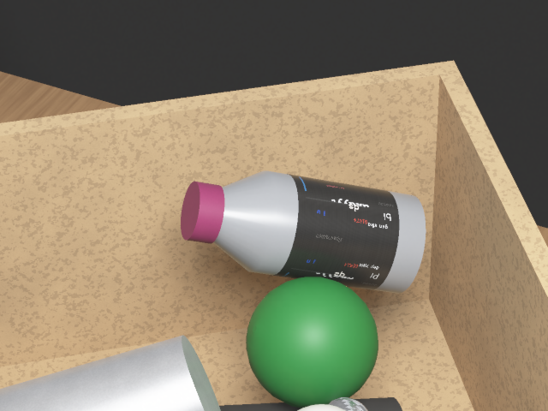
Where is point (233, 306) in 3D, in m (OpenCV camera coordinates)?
(-0.024, 0.060, 1.015)

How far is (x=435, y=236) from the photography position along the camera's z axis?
3.293 ft

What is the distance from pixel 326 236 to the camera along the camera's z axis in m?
0.86

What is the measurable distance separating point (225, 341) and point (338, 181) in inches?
4.92

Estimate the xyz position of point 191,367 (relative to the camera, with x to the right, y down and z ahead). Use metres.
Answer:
(-0.035, 0.068, 0.720)

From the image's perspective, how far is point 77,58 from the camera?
2.47 m

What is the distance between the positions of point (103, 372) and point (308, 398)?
0.514 ft

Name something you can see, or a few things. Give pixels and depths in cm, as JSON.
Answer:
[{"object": "ball", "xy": [312, 342], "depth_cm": 83.3}]

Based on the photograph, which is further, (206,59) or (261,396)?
(206,59)

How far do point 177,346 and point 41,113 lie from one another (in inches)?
20.26

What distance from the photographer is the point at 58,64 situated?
2460mm

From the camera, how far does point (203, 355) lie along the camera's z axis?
1.01 metres

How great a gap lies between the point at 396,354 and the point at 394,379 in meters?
0.02

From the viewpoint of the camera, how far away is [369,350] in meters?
0.85

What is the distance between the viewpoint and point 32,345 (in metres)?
1.00

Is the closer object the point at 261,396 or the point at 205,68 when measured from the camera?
the point at 261,396

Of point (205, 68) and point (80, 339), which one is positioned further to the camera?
point (205, 68)

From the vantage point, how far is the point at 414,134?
3.151 ft
